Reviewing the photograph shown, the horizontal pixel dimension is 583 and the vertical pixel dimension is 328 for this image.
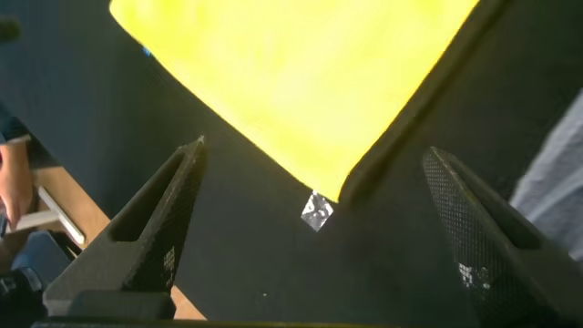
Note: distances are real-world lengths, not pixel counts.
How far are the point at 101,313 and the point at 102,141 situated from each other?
0.349 meters

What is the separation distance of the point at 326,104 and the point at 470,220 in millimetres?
123

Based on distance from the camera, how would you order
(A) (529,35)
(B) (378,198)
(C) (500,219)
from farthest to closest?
(B) (378,198) → (A) (529,35) → (C) (500,219)

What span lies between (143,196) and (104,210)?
13.48 inches

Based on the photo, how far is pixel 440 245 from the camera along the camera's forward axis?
18.1 centimetres

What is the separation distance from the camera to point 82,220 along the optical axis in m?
1.819

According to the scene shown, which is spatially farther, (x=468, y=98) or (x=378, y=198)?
(x=378, y=198)

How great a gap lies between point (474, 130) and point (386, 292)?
0.391ft

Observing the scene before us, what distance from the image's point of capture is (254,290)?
0.866ft

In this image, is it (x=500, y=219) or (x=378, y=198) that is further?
(x=378, y=198)

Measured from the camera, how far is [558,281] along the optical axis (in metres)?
0.069

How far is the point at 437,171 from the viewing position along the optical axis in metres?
0.112

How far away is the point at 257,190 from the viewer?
0.807 ft

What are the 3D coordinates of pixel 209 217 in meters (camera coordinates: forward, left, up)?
(0.279, 0.075, -0.047)

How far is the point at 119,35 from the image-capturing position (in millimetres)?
305

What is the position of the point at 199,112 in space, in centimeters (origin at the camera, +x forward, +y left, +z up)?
(26.5, 8.0, 4.9)

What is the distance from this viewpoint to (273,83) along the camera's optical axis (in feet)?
0.689

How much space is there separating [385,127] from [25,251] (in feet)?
1.634

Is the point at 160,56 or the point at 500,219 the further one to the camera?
the point at 160,56

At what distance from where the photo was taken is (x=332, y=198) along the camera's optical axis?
19.6cm

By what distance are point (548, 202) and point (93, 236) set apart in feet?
6.958

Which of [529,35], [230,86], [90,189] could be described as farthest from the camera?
[90,189]

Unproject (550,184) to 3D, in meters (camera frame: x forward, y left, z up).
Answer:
(0.144, -0.128, -0.009)
